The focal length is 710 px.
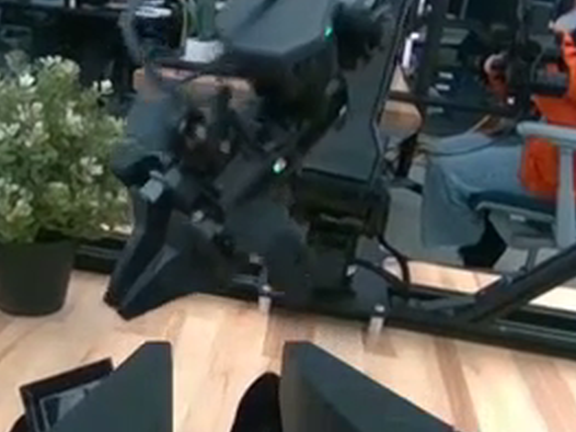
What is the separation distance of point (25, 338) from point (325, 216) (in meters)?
0.288

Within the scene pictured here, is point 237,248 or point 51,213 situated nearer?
point 237,248

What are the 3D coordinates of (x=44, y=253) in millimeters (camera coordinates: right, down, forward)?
(-198, 30, 556)

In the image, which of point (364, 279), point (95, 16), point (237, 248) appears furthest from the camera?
point (95, 16)

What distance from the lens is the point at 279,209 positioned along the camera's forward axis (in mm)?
437

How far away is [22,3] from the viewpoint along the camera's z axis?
3502 millimetres

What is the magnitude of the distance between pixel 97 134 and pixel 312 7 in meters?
0.206

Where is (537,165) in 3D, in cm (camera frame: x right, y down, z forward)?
(63.2, -12.7, 197.4)

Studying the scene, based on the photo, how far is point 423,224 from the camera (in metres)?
2.336

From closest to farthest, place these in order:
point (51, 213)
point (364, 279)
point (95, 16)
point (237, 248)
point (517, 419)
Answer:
point (237, 248)
point (51, 213)
point (517, 419)
point (364, 279)
point (95, 16)

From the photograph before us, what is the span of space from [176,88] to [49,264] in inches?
9.11

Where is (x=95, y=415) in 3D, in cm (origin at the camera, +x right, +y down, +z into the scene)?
(-2.1, 2.2, 7.5)

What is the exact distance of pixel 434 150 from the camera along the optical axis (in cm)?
229.4

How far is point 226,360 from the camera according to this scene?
1.886 feet

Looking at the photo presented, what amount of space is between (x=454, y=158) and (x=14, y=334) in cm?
182.7

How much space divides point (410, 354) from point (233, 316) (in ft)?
0.518

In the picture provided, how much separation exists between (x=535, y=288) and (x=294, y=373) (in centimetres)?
60.5

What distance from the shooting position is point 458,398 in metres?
0.582

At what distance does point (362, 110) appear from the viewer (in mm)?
606

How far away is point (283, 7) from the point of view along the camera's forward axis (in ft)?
1.362

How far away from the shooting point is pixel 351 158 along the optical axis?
63.0 centimetres

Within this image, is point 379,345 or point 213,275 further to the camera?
point 379,345

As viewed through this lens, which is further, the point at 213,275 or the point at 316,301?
the point at 316,301
